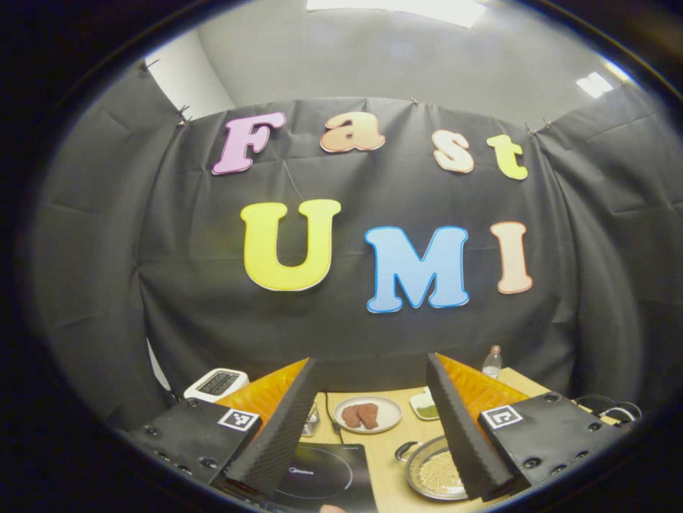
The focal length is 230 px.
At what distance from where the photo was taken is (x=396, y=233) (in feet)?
2.457

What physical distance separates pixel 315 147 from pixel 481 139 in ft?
2.512

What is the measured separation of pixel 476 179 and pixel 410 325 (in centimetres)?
70.8

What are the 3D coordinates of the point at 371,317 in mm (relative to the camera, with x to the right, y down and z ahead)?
(100, 237, 746)

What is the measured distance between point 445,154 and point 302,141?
57.6 centimetres

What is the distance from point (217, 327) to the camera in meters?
0.731

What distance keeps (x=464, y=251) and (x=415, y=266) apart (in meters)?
0.209

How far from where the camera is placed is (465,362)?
0.706 meters

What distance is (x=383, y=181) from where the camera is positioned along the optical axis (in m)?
0.766

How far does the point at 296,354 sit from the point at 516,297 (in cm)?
89.7

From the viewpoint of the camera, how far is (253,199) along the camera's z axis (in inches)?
30.01

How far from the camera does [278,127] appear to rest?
80.3 centimetres

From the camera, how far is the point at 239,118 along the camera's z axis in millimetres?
819

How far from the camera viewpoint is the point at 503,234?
0.736 m

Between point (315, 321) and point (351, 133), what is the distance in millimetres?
811

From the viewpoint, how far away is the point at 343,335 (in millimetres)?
743

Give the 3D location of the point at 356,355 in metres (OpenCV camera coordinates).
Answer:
(0.044, 0.396, 0.742)

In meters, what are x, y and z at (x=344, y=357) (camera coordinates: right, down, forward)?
(0.003, 0.405, 0.742)
